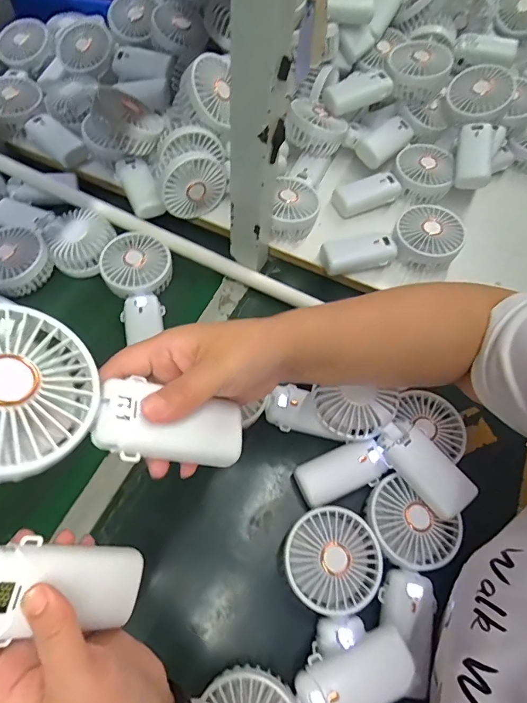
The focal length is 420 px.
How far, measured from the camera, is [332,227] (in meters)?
0.594

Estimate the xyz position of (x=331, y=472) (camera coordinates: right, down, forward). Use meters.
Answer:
(0.070, 0.124, 0.427)

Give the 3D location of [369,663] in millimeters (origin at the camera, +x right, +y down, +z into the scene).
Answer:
(84, 247, 327)

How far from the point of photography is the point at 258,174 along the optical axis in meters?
0.422

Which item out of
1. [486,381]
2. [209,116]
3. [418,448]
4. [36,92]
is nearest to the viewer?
[486,381]

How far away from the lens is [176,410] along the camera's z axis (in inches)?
9.45

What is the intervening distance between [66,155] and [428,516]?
0.644 metres

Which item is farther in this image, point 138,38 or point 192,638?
point 138,38

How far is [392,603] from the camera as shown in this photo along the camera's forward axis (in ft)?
1.218

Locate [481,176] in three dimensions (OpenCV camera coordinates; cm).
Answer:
(29.2, -23.5, 57.1)

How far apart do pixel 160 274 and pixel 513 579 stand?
0.454m

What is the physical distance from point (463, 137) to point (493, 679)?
617 mm

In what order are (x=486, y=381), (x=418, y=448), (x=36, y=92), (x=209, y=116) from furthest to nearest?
(x=36, y=92) > (x=209, y=116) > (x=418, y=448) > (x=486, y=381)

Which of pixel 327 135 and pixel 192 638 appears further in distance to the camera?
pixel 327 135

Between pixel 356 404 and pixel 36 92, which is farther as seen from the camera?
pixel 36 92

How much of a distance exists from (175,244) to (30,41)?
0.447m

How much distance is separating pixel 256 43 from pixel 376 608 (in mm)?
475

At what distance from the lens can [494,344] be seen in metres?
0.328

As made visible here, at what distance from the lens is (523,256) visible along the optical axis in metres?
0.589

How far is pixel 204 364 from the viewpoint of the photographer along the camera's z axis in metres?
0.246

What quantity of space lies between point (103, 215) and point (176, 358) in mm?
381

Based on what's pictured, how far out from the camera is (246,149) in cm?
40.4

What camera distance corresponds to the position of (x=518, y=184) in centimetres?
66.9
